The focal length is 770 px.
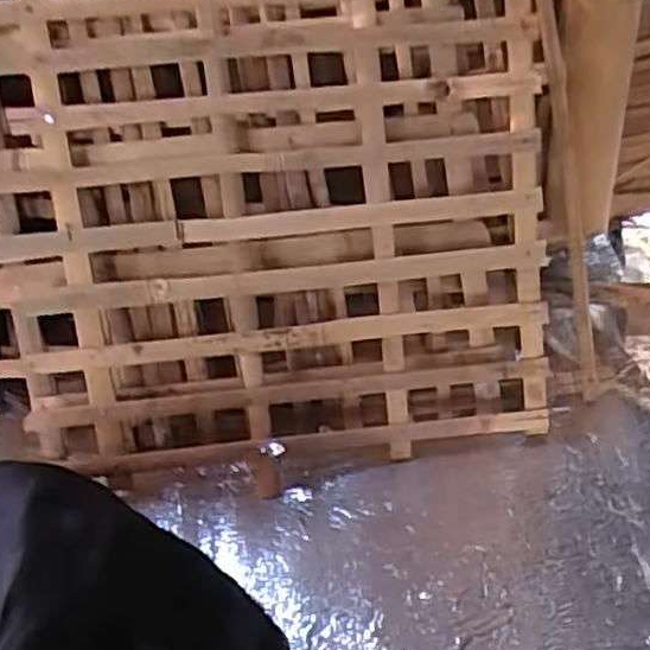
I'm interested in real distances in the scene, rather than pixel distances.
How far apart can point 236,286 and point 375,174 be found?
0.169 meters

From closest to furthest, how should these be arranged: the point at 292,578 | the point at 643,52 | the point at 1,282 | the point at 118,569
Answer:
the point at 118,569, the point at 292,578, the point at 1,282, the point at 643,52

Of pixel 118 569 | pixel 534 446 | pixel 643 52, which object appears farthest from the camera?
pixel 643 52

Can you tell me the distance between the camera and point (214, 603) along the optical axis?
1.815 feet

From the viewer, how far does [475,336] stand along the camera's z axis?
77.3 cm

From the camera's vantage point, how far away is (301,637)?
0.591 m

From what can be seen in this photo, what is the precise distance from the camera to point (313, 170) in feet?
2.488

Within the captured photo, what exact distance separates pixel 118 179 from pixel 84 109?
0.062 meters

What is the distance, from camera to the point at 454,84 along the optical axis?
77.0 centimetres

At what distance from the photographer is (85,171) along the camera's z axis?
77.8cm

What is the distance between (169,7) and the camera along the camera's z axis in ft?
2.580

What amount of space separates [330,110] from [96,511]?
424 mm

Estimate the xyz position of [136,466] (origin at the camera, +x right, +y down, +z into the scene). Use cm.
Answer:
(-17.4, 13.8, 74.1)

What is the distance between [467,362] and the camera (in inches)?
29.71

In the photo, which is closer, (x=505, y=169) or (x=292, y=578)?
(x=292, y=578)

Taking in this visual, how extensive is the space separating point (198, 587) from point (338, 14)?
52.6 centimetres

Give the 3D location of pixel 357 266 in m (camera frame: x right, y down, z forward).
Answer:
(0.034, -0.047, 0.748)

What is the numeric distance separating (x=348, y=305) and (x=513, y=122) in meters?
0.226

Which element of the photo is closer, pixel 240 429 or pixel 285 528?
pixel 285 528

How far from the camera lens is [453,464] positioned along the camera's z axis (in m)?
0.721

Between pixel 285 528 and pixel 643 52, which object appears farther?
pixel 643 52

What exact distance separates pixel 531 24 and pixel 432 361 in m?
0.311

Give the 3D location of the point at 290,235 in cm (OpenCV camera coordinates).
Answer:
(-2.8, -7.5, 77.7)
